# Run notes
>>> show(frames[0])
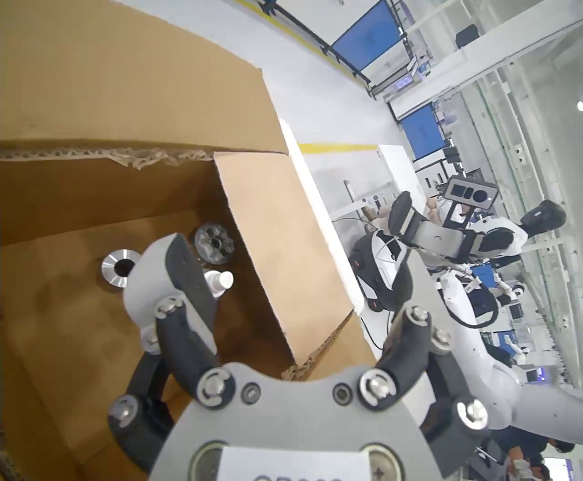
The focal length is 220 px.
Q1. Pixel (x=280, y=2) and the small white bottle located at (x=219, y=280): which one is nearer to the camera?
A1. the small white bottle located at (x=219, y=280)

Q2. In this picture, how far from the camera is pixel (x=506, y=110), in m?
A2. 5.59 m

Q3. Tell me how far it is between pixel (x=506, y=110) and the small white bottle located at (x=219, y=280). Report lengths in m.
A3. 8.87 m

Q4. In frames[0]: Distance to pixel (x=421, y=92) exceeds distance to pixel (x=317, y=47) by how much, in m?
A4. 2.49 m

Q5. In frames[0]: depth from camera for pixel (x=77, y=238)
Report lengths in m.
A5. 0.23 m

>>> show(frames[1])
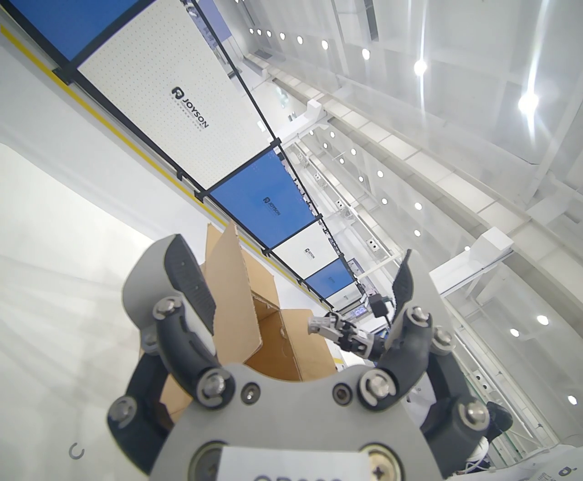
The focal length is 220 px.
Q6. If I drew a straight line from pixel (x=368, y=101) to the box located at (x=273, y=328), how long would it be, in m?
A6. 10.72 m

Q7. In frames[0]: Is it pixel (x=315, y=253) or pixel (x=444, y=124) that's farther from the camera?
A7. pixel (x=444, y=124)

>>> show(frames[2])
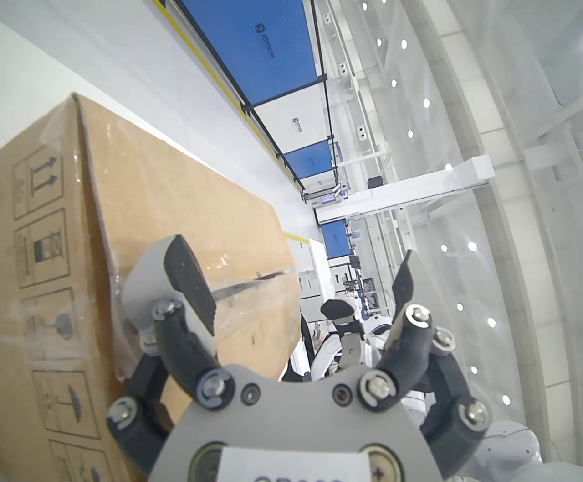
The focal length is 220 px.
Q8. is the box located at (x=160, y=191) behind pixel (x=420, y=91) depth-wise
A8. no

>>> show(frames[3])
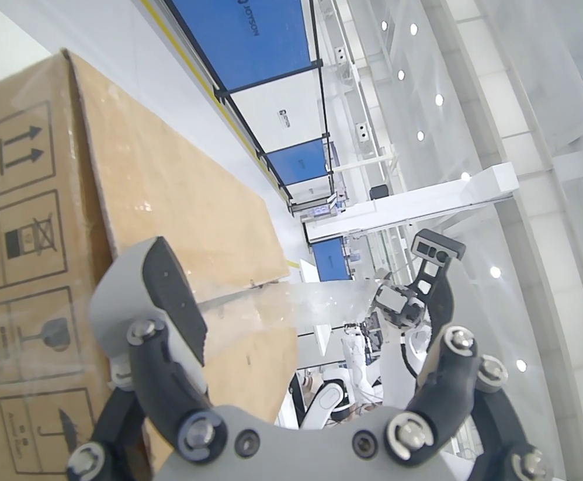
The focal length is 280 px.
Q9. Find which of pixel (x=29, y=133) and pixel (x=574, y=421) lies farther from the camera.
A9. pixel (x=574, y=421)

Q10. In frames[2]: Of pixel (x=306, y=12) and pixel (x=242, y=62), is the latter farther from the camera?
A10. yes

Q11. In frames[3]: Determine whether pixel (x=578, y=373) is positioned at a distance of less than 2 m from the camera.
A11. no

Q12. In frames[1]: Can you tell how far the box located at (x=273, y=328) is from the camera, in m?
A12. 0.61 m

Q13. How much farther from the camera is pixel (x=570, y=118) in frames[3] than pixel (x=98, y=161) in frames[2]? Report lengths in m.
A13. 4.11 m

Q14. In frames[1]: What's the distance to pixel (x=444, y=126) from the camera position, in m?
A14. 7.24 m

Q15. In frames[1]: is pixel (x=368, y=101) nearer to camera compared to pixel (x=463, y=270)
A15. no

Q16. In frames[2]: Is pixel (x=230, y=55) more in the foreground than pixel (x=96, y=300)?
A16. no

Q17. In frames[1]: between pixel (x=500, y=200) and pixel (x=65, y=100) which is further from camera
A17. pixel (x=500, y=200)

